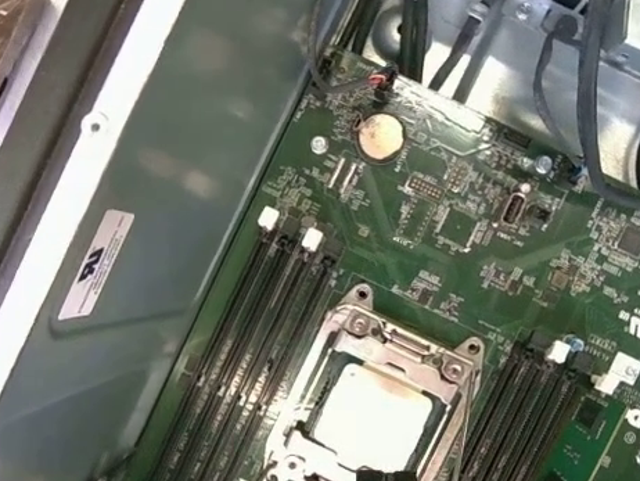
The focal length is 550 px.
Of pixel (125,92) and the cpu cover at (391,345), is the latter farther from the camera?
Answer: Yes
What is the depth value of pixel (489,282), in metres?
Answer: Approx. 0.242 metres
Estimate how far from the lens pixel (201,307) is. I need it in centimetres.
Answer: Approx. 25.3 centimetres
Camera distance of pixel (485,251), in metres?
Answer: Approx. 0.243 metres
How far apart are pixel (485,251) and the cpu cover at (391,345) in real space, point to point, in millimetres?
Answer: Approx. 60 millimetres
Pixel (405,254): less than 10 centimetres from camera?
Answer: No
